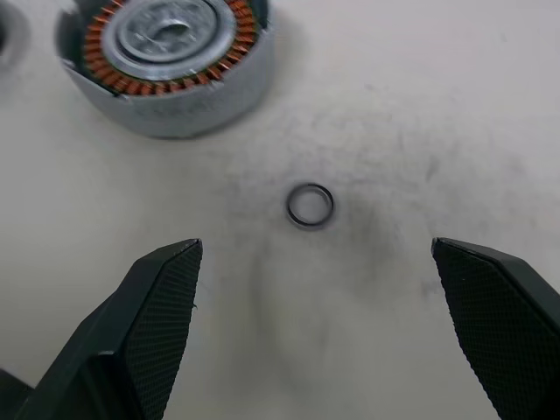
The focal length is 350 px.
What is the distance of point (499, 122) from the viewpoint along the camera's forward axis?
0.15 metres

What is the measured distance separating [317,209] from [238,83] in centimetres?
6.1

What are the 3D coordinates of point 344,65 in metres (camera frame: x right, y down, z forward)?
(0.034, -0.072, 0.171)

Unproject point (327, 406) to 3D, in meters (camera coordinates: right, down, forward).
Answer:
(0.017, 0.064, 0.111)

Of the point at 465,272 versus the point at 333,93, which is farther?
the point at 333,93

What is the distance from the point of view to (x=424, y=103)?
0.525ft

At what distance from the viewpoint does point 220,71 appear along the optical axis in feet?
0.48

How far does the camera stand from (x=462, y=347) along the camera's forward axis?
3.37 inches

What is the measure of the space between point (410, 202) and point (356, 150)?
1.27 inches

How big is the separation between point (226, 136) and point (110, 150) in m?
0.05

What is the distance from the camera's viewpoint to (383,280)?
0.423 feet

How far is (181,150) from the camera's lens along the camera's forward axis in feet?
0.51

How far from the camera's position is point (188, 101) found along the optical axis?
13.5 cm

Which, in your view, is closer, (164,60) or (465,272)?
(465,272)

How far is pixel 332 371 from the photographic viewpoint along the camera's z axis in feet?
0.38

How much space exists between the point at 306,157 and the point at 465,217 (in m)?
0.07

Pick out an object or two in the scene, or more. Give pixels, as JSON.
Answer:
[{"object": "small dark ring", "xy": [309, 206]}]
